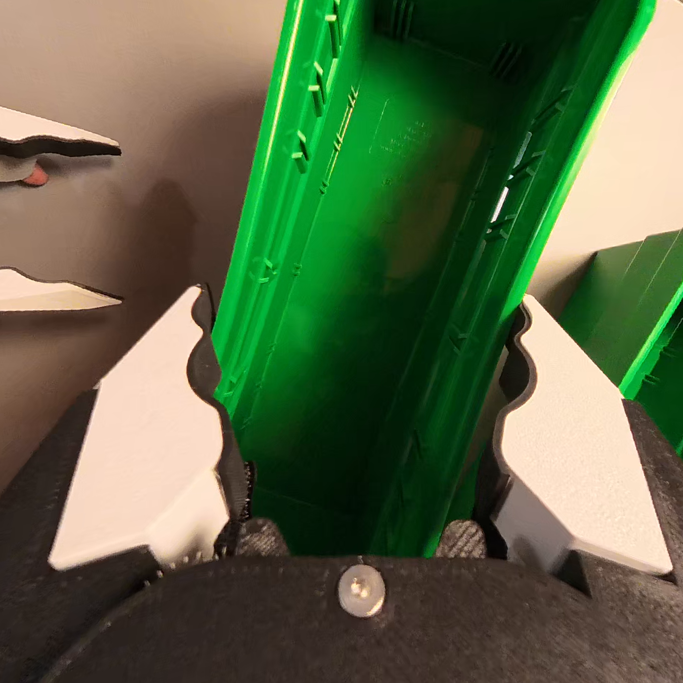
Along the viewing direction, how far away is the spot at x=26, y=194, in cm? 27.2 cm
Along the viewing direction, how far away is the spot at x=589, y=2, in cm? 13.3 cm
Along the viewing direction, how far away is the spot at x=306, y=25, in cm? 11.9 cm
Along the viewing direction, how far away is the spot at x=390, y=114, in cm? 19.2 cm
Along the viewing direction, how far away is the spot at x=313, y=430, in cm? 22.5 cm
